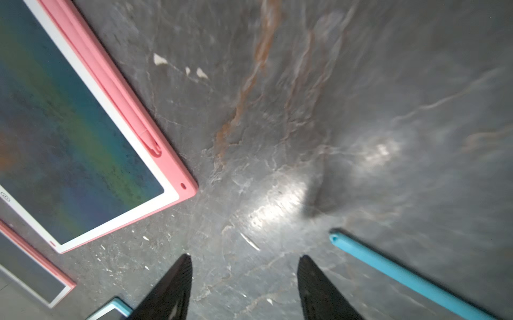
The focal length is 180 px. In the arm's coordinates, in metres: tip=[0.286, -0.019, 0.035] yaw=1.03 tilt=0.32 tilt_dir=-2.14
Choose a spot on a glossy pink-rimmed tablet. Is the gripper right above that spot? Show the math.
Glossy pink-rimmed tablet: at (107, 170)
Spot straight below the gripper: (264, 222)
Error right in the image ≈ -0.126 m
Error up in the image ≈ 0.018 m
Image right, in the arm's axes = (cos(yaw), sin(yaw)) = (cos(1.03), sin(1.03)) = (0.515, 0.857)
Image up, in the arm's axes = (-sin(yaw), cos(yaw)) = (-0.857, 0.515)
Move = error right · image right + error up · image up = -0.126 · (0.515, 0.857) + 0.018 · (-0.857, 0.515) = (-0.080, -0.099) m
Target = tip + move = (0.286, -0.019) + (-0.080, -0.099) = (0.206, -0.118) m
Distance to move = √((-0.080)² + (-0.099)²) = 0.127 m
Lined up (within 0.02 m)? 0.127 ≥ 0.02, so no
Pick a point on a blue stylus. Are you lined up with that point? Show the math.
Blue stylus: at (433, 292)
Spot straight below the gripper: (264, 222)
Error right in the image ≈ 0.098 m
Error up in the image ≈ -0.019 m
Image right, in the arm's axes = (cos(yaw), sin(yaw)) = (cos(1.03), sin(1.03)) = (0.515, 0.857)
Image up, in the arm's axes = (-sin(yaw), cos(yaw)) = (-0.857, 0.515)
Move = error right · image right + error up · image up = 0.098 · (0.515, 0.857) + (-0.019) · (-0.857, 0.515) = (0.067, 0.074) m
Target = tip + move = (0.286, -0.019) + (0.067, 0.074) = (0.353, 0.055) m
Distance to move = √(0.067² + 0.074²) = 0.100 m
Lined up (within 0.02 m)? 0.100 ≥ 0.02, so no
